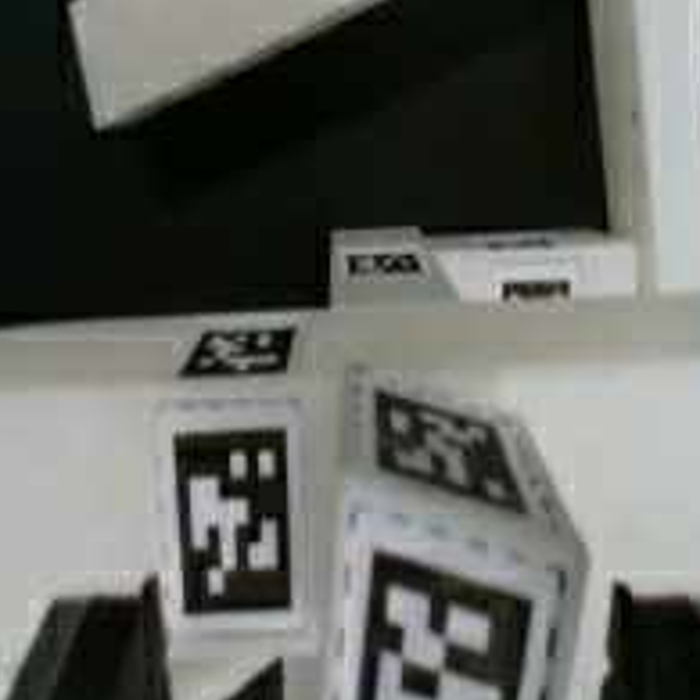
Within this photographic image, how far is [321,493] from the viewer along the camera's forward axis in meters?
0.105

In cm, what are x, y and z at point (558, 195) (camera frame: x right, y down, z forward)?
(7.0, -2.9, 19.1)

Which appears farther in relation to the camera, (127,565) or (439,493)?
(127,565)

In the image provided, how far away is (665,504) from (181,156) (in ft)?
0.489

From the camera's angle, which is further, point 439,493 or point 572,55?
point 572,55

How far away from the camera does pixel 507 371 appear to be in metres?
0.102

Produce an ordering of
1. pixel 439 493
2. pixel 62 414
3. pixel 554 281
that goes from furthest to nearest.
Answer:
pixel 554 281 → pixel 62 414 → pixel 439 493

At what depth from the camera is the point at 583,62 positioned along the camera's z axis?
0.608 feet

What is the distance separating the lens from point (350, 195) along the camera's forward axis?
18.9 cm

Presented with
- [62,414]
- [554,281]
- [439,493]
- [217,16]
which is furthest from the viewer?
[554,281]

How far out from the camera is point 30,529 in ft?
0.349

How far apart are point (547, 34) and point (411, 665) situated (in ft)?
0.488

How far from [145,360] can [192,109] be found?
0.289 ft

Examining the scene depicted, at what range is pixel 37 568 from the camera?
10.8 centimetres

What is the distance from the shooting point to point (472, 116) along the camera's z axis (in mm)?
187

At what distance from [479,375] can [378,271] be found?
61mm

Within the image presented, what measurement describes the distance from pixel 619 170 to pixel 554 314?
75mm

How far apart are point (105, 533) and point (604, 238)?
0.156m

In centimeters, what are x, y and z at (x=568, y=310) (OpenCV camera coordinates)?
(4.5, -0.5, 11.7)

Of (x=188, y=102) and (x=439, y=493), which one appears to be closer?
(x=439, y=493)

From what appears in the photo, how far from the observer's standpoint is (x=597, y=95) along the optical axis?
18.5 cm

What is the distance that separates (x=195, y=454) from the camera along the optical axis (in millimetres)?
104

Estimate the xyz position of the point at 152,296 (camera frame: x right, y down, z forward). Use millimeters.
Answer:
(-67, -10, 192)
